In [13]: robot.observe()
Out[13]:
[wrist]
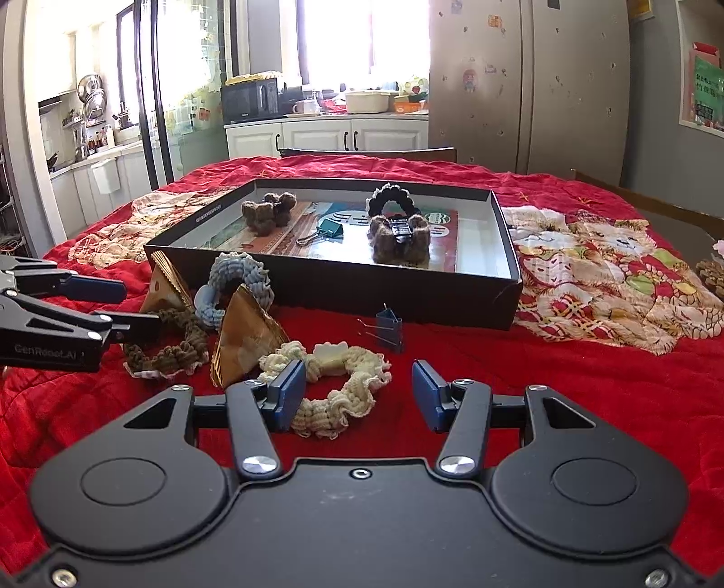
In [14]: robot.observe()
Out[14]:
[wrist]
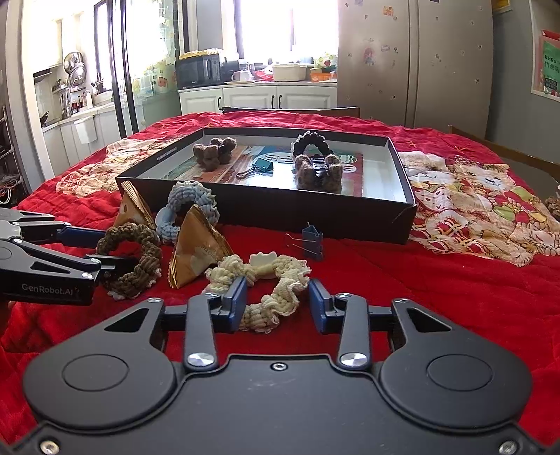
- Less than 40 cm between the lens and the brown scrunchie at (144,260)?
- yes
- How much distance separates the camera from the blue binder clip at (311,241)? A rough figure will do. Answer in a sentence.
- The distance between the lens and the blue binder clip at (311,241) is 20 cm.
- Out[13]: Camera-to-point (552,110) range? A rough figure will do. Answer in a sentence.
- Along the camera's viewing axis, point (552,110) is 110 cm out.
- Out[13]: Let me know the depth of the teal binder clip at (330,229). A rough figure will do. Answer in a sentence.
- Seen from the camera, the teal binder clip at (330,229) lies at a depth of 34 cm.
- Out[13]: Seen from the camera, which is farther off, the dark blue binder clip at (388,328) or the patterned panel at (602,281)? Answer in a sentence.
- Between the patterned panel at (602,281) and the dark blue binder clip at (388,328), the one that lies farther from the camera is the patterned panel.
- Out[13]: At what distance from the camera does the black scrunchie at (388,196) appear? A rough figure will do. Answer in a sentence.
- The camera sees the black scrunchie at (388,196) at a depth of 35 cm.
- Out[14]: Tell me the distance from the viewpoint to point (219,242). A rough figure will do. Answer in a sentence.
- The depth of point (219,242) is 19 cm.
